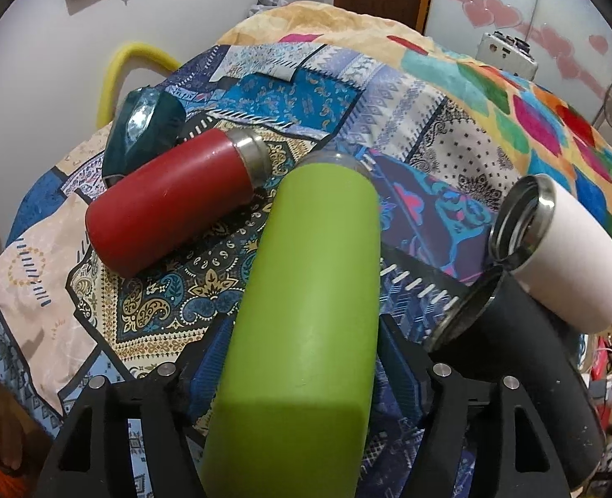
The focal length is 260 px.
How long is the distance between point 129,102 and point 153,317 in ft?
0.616

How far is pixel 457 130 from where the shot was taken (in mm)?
317

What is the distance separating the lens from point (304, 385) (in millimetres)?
71

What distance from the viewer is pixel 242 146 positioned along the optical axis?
14.4cm

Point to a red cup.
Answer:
(171,205)

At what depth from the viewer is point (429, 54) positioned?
1.241 feet

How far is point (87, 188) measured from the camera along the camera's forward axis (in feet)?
0.664

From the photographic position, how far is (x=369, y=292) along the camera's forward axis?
0.335 feet

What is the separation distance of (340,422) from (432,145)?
0.396 metres

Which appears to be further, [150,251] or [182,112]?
[182,112]

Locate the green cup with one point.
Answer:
(308, 312)

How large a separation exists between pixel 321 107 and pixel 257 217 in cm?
26.7

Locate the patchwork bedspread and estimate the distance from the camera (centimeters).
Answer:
[209,280], 15.2 centimeters

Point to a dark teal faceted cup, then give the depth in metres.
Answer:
(142, 126), 0.164 metres

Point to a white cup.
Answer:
(574, 246)

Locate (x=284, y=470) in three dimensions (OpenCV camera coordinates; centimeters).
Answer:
(-0.6, 6.4, 5.3)

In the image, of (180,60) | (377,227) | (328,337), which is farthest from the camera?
(180,60)

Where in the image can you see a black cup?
(511,362)

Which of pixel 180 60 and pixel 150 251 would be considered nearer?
pixel 150 251

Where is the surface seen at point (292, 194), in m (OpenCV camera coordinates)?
(-0.007, -0.027, 0.124)

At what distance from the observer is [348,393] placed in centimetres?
7.4

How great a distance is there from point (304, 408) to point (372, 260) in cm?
6.9

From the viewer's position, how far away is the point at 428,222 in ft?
0.592
